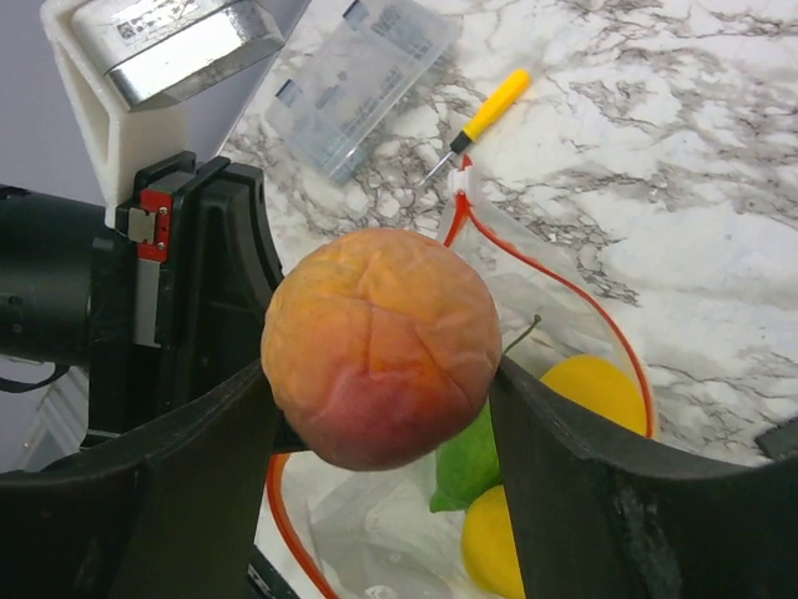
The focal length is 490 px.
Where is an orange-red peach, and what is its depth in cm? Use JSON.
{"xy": [380, 343], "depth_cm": 10.8}
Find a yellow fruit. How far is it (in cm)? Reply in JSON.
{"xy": [599, 387], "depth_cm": 24.5}
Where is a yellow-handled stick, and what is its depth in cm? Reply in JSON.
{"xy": [489, 110], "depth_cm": 46.8}
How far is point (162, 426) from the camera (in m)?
0.09
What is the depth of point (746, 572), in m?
0.04
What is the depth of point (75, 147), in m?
0.57
